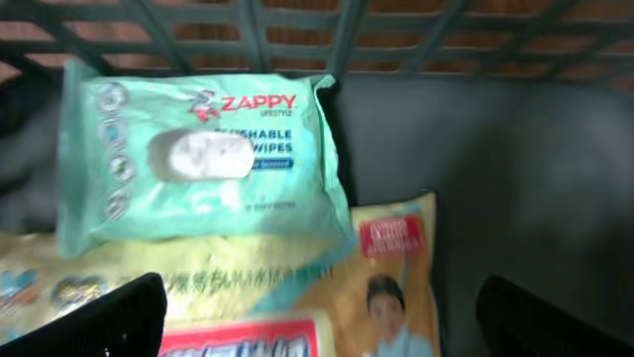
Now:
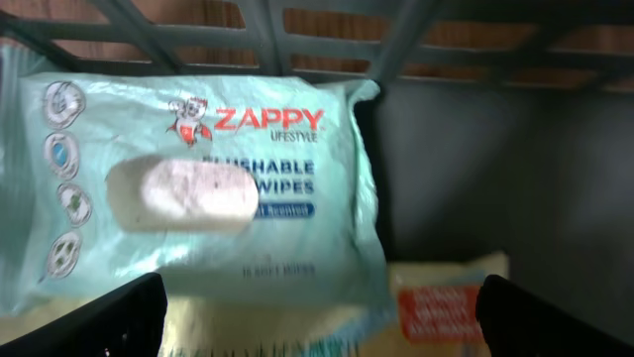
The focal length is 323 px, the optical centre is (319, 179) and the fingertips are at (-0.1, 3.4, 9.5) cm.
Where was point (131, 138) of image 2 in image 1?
[163, 118]
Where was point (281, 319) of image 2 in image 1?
[274, 249]
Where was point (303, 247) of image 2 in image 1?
[287, 189]
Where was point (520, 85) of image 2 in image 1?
[431, 74]
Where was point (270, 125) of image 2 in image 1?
[260, 106]
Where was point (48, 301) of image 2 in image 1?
[101, 244]
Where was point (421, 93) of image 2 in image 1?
[366, 83]
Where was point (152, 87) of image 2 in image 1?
[175, 84]
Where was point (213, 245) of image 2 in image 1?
[224, 190]
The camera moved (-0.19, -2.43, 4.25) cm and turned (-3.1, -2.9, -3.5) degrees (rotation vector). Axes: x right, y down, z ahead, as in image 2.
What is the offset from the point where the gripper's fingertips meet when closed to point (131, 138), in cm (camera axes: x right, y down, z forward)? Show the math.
Same point in image 1: (163, 118)
Lens distortion: small
Without the rotation = (163, 118) rotated by (3.1, 2.9, 3.5) degrees = (185, 92)
Parallax in x = 185 - 131 = 54 px
Pixels from centre = 185 - 319 = -134 px
Depth = (focal length * move right - pixels from centre * move ahead) / parallax = (323 * (-0.19) - (-134) * 4.25) / 54 = (-61.37 - (-569.5)) / 54 = 508.13 / 54 = 9.4 cm
Right of the camera = (x - centre x) * depth / focal length = (131 - 319) * 9.4 / 323 = -5.5 cm
Down from the camera = (y - centre y) * depth / focal length = (138 - 179) * 9.4 / 323 = -1.2 cm
Offset = (right, down, depth) - fingertips = (-5.5, -1.2, 9.4) - (-0.1, 3.4, 9.5) = (-5.4, -4.6, -0.1) cm
Between the fingers? no
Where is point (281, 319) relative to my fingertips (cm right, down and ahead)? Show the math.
Same point in image 1: (274, 249)
Lens distortion: small
Without the rotation = (274, 249) rotated by (3.1, 2.9, 3.5) degrees = (287, 228)
Parallax in y = 228 - 319 = -91 px
Pixels from centre = 228 - 179 = 49 px
Depth = (focal length * move down - pixels from centre * move ahead) / parallax = (323 * (-2.43) - 49 * 4.25) / (-91) = (-784.89 - 208.25) / (-91) = -993.14 / (-91) = 10.9 cm
Right of the camera = (x - centre x) * depth / focal length = (281 - 319) * 10.9 / 323 = -1.3 cm
Down from the camera = (y - centre y) * depth / focal length = (319 - 179) * 10.9 / 323 = 4.7 cm
Offset = (right, down, depth) - fingertips = (-1.3, 4.7, 10.9) - (-0.1, 3.4, 9.5) = (-1.2, 1.3, 1.4) cm
Between the fingers? no
